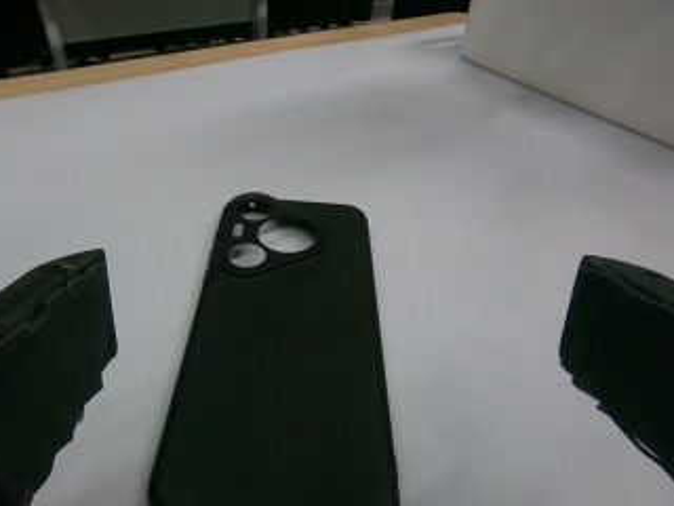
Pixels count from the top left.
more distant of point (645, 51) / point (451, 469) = point (645, 51)
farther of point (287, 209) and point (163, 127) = point (163, 127)
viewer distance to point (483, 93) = 42.0cm
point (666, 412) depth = 7.6cm
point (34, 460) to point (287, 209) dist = 18.8cm
